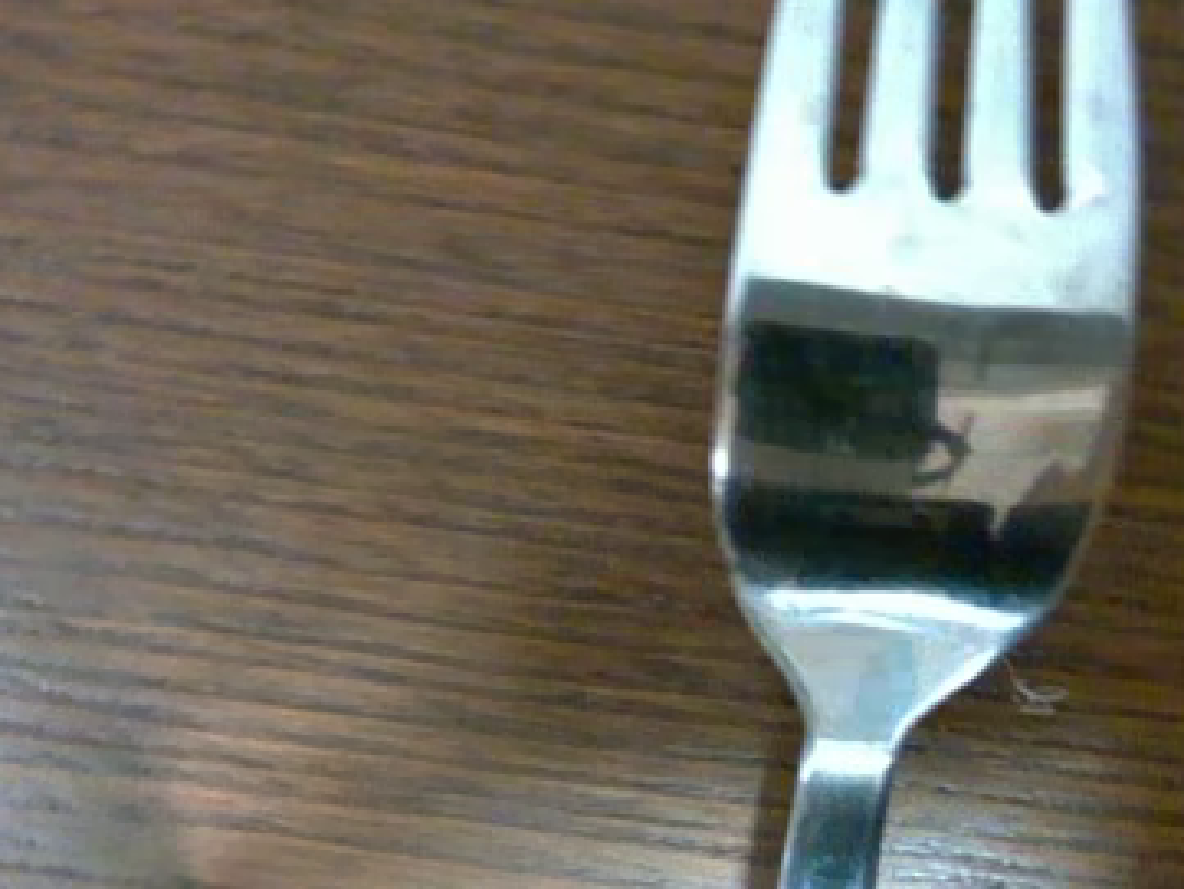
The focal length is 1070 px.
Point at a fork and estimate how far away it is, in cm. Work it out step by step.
Pixel: (923, 388)
Edge pixels: (731, 568), (1058, 599)
Apparent span = sqrt((1058 - 731)**2 + (599 - 568)**2) = 328 px
Real span ~ 2.2 cm
Distance = focal length * real span / apparent span = 1070 * 2.2 / 328 = 7.2 cm
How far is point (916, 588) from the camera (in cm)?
7.2
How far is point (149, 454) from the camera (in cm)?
8.6
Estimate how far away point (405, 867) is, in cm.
9.5
